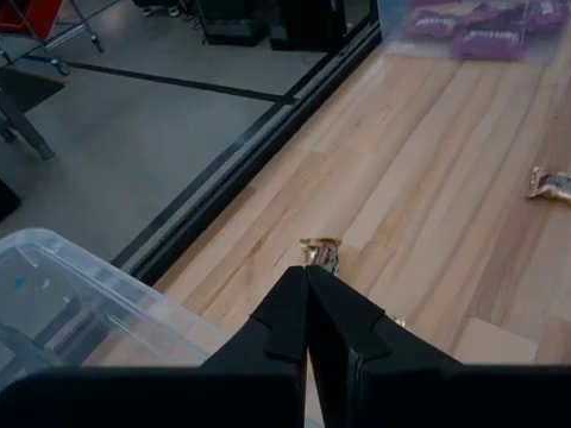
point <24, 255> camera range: 22.1 centimetres
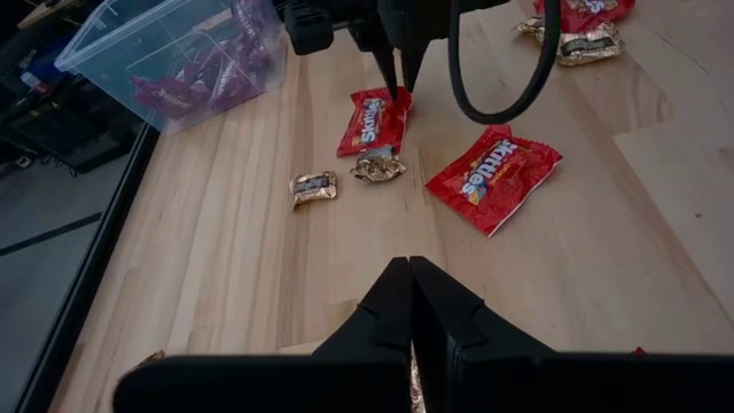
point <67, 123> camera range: 240.6 centimetres
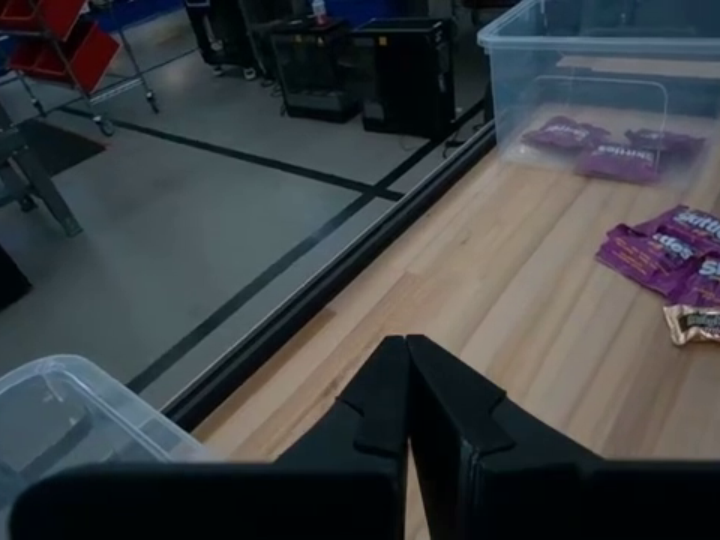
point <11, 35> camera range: 318.0 centimetres
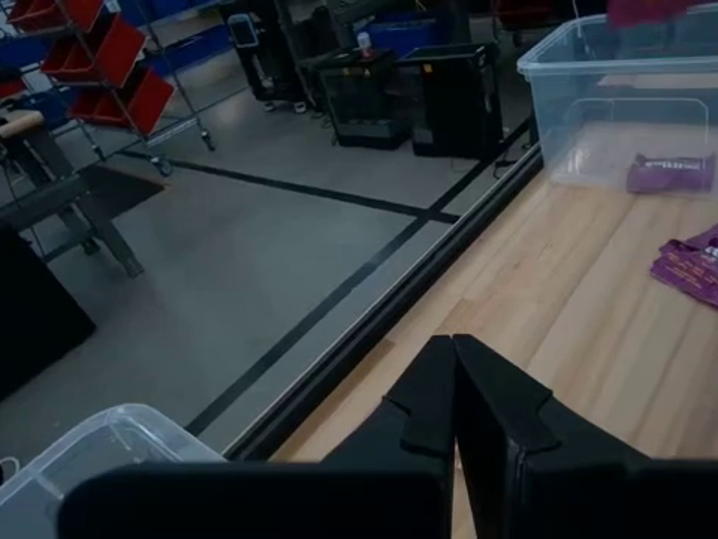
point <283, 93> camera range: 398.9 centimetres
